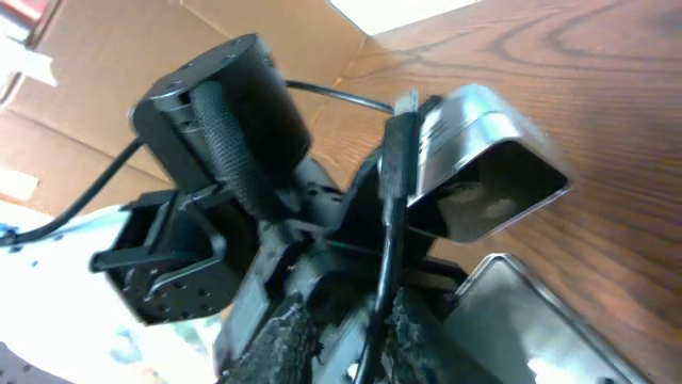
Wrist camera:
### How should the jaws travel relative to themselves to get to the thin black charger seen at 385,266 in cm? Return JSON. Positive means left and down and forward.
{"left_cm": -1.3, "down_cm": -1.5, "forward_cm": 0.3}

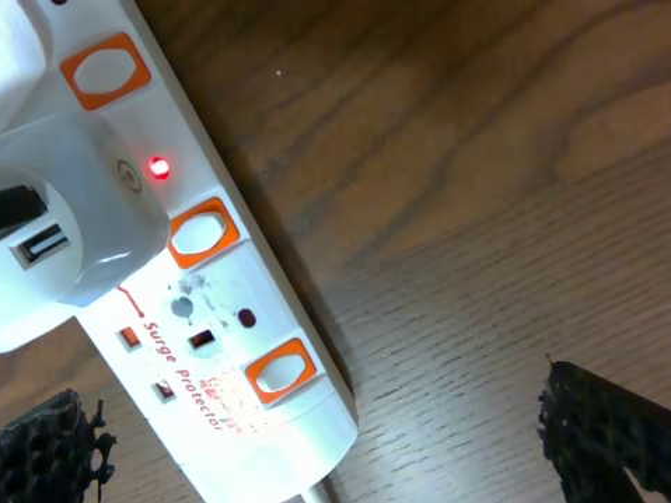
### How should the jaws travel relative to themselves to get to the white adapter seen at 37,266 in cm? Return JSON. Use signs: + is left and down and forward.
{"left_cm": 6.4, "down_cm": -2.1, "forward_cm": 2.7}

